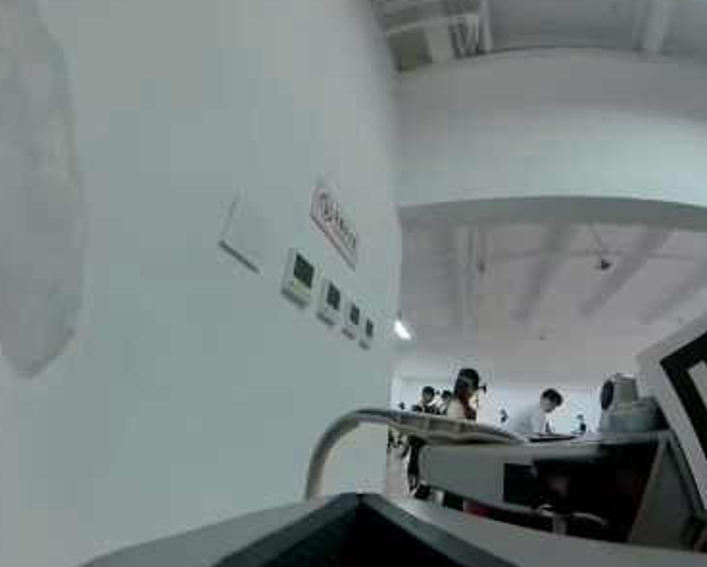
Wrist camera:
What's the straight distance from the spot at pixel x=396, y=279 over to the spot at pixel x=477, y=339? In meters, please.
4.203

Compare the spot at pixel x=396, y=279 with the spot at pixel x=131, y=421: which one is closer to the camera?
spot at pixel x=131, y=421

How far is it from the spot at pixel x=100, y=473 over to the spot at pixel x=93, y=433? In meters, please.
0.045

whether the spot at pixel x=93, y=433 is farther from the viewer than the spot at pixel x=223, y=306
no

From the spot at pixel x=223, y=306, how far is the spot at pixel x=471, y=356? In meters, please.
5.064

I wonder if the spot at pixel x=477, y=339 is further away from the camera than the spot at pixel x=100, y=473.
yes

How far does the spot at pixel x=471, y=356 lie from the point of view of this shot? In meters, please.
4.761

